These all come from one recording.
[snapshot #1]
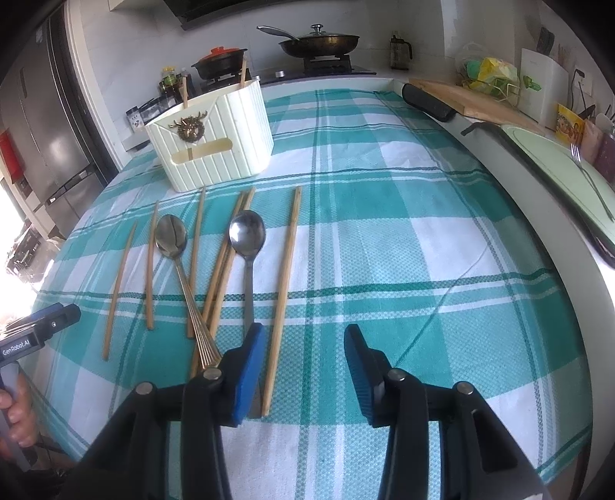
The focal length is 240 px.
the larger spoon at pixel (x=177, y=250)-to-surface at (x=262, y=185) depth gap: 2.3 inches
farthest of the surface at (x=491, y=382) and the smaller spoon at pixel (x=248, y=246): the smaller spoon at pixel (x=248, y=246)
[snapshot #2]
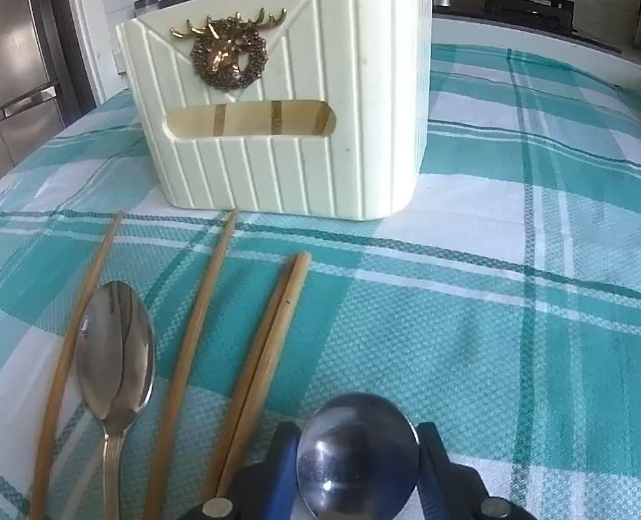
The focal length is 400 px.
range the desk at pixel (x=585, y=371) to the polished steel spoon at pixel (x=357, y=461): 3.9 inches
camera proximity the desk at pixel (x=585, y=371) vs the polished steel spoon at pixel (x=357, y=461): the polished steel spoon
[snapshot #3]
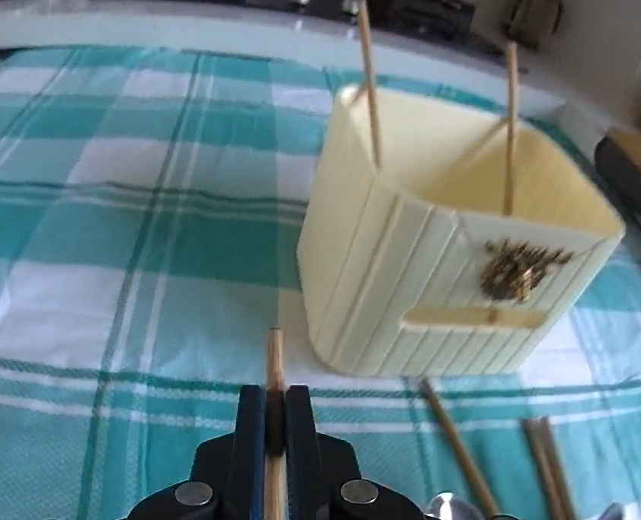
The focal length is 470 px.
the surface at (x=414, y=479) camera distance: 8.9 inches
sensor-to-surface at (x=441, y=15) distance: 31.6 inches
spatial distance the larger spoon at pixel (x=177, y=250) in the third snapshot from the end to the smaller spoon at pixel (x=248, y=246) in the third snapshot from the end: 3.4 inches
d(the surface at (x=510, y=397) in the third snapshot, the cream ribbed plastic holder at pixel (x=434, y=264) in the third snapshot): 5.3 inches
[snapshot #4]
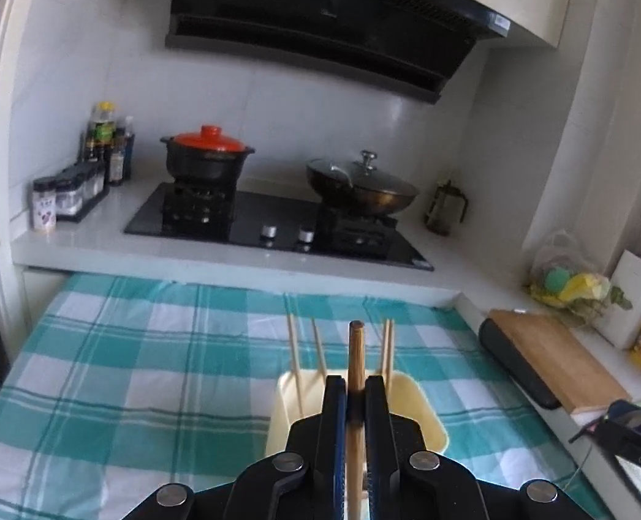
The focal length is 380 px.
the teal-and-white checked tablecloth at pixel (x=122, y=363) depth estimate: 19.2 inches
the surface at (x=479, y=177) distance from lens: 46.5 inches
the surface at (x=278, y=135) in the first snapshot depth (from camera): 15.3 inches
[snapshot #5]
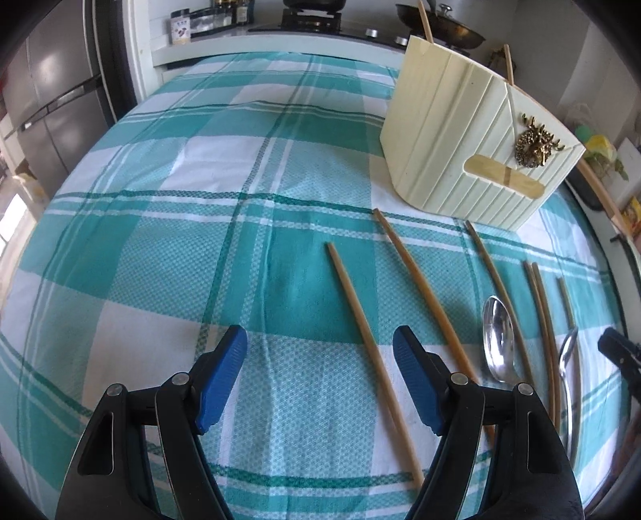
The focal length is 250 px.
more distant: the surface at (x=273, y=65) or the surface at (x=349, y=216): the surface at (x=273, y=65)
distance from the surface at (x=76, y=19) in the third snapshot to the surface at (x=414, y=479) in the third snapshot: 25.6 inches
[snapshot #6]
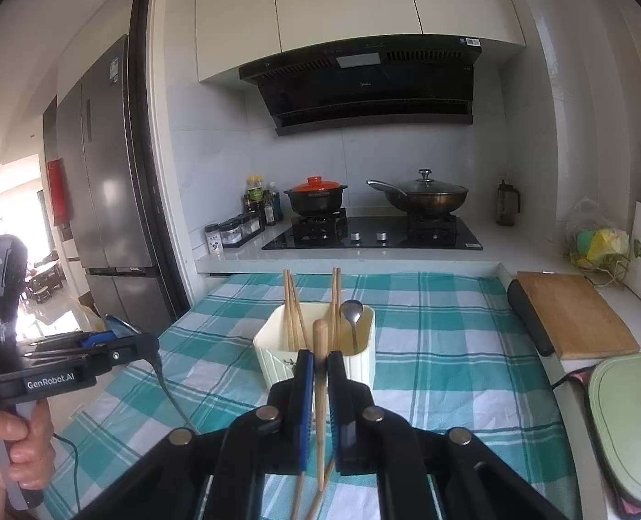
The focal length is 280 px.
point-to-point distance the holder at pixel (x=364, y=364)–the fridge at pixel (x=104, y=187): 50.2 inches
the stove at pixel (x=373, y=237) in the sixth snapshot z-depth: 38.1 inches
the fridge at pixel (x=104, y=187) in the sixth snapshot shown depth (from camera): 37.2 inches
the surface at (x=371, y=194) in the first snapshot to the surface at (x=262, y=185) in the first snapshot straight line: 5.3 inches
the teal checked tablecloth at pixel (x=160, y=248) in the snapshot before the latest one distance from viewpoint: 5.5 inches
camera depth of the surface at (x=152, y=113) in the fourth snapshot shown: 42.0 inches
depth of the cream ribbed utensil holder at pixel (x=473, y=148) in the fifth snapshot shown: 5.0 inches
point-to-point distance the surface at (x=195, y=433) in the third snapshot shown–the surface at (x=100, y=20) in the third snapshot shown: 22.2 inches
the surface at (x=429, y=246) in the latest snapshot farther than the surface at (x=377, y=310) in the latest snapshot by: 8.1 inches
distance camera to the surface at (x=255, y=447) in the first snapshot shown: 4.5 inches
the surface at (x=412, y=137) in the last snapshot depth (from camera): 44.7 inches
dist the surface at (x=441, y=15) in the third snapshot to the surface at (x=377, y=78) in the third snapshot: 12.3 inches
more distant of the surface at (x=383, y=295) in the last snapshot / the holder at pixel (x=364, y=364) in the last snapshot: the surface at (x=383, y=295) in the last snapshot
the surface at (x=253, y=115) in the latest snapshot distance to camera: 51.0 inches
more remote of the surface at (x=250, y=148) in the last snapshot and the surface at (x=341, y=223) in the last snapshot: the surface at (x=250, y=148) in the last snapshot
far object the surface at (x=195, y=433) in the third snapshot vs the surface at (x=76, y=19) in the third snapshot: the surface at (x=76, y=19) in the third snapshot
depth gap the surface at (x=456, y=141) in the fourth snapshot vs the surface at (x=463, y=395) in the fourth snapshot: 28.0 inches
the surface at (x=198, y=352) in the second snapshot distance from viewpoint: 6.0 inches
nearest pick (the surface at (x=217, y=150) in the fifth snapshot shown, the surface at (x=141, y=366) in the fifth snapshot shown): the surface at (x=141, y=366) in the fifth snapshot shown
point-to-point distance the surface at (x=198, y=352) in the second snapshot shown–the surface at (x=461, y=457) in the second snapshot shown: 4.2 inches
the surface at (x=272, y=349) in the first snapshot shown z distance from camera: 6.0 inches
